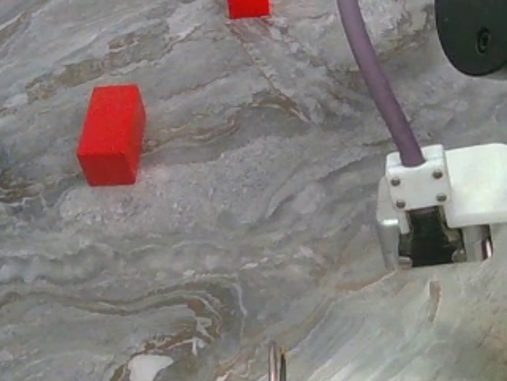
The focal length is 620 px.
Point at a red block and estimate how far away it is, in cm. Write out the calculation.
Position in the image: (114, 120)
Edges: (104, 183), (118, 86)
Size in the image = √((118 - 104)² + (183 - 86)²) = 98 px
Physical size ≈ 6.3 cm
Depth = focal length · physical size / size in the image = 620 · 6.3 / 98 = 39.9 cm
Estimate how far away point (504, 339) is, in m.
0.302
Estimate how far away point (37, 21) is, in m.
0.500
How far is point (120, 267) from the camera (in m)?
0.343
